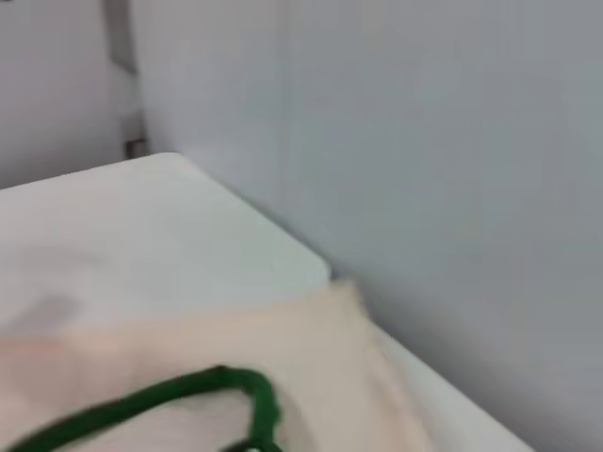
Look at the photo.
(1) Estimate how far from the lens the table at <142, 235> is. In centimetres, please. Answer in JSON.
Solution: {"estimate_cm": 61.8}
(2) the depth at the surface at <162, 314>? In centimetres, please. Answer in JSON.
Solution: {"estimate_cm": 49.2}
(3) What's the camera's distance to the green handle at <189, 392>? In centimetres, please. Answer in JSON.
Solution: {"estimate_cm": 38.9}
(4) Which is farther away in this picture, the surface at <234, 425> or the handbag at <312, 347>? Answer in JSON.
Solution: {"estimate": "handbag at <312, 347>"}
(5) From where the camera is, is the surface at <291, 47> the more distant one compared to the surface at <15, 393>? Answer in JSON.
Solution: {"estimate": true}
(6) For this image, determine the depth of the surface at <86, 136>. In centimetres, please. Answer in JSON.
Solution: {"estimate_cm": 81.3}
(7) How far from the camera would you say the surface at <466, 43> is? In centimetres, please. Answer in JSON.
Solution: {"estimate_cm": 34.6}
